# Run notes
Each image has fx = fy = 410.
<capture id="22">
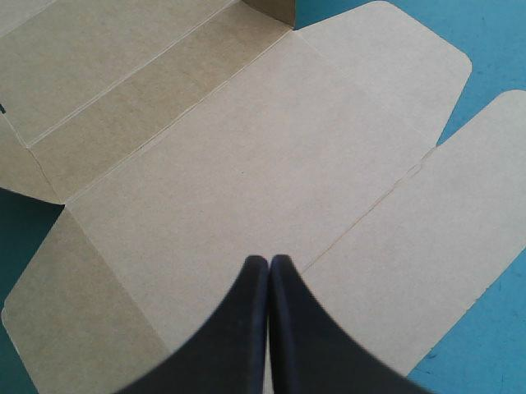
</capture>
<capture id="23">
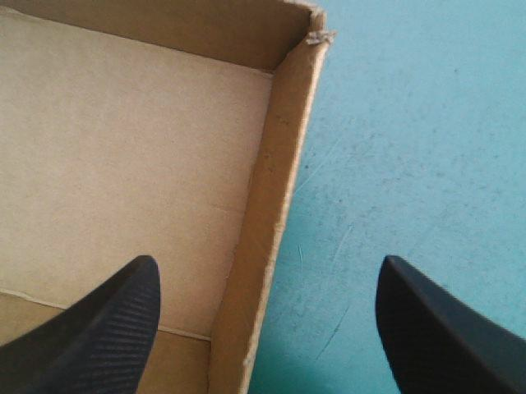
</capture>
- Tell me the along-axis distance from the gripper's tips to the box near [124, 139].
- 15.1 centimetres
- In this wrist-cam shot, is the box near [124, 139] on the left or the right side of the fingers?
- Left
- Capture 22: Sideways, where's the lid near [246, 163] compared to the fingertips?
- 1.7 centimetres left
